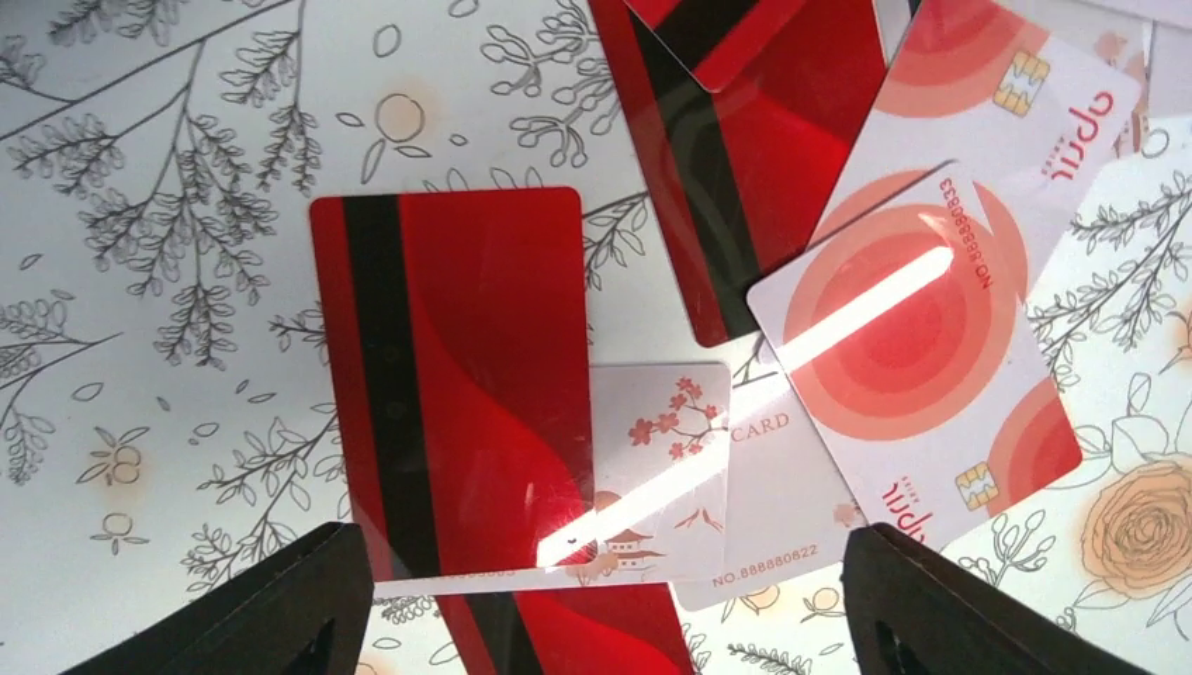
true width of the red card at [449, 273]:
5 cm.
the red card at [449, 273] length estimate:
9 cm.
the red card at [449, 273] distance from lens:
12 cm.
